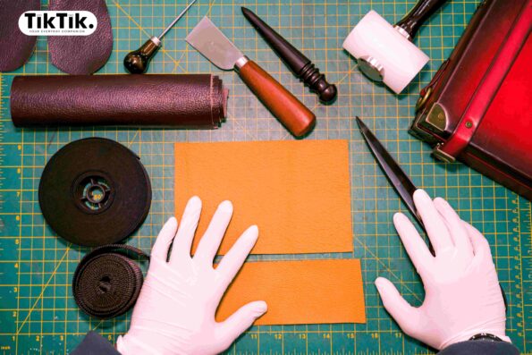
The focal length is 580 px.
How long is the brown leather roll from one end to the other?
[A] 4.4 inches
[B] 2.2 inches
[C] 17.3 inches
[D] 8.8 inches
D
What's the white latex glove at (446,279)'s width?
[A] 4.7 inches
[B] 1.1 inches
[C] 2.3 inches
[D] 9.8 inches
A
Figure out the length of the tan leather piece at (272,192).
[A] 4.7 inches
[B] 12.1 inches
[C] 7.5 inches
C
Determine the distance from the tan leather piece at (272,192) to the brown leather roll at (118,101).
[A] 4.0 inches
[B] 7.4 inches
B
